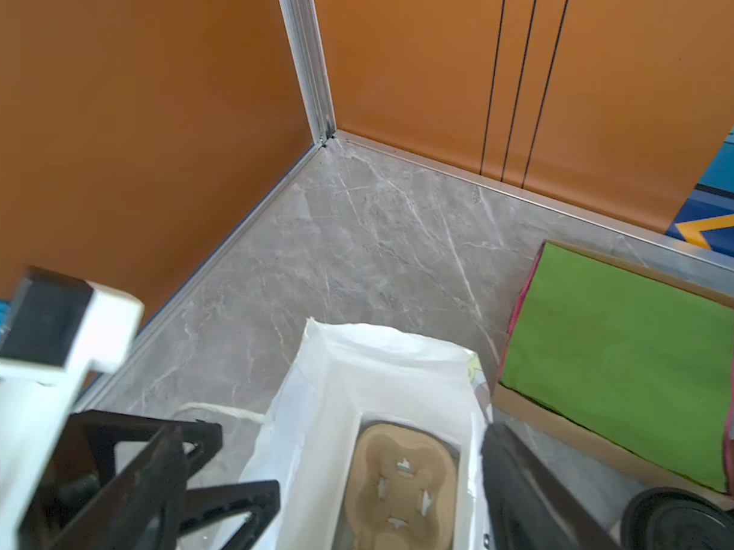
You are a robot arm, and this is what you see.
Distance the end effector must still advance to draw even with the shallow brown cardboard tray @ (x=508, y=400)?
0.250 m

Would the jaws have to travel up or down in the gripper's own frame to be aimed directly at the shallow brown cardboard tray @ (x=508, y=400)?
down

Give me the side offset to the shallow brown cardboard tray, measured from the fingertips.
right: 0.189 m

